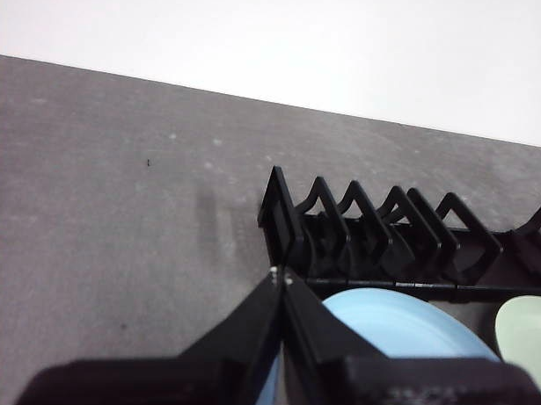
Quick one: depth of the point at <442, 124> (cm)?
Answer: 91 cm
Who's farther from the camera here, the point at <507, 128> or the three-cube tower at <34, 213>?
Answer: I don't see the three-cube tower anywhere in the frame.
Quick one: depth of the point at <323, 232> (cm)?
Answer: 44 cm
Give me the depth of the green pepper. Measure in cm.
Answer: This image doesn't seem to have a green pepper in it.
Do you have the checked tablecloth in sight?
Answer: no
Depth to the green plate, please. Measure in cm.
Answer: 43 cm
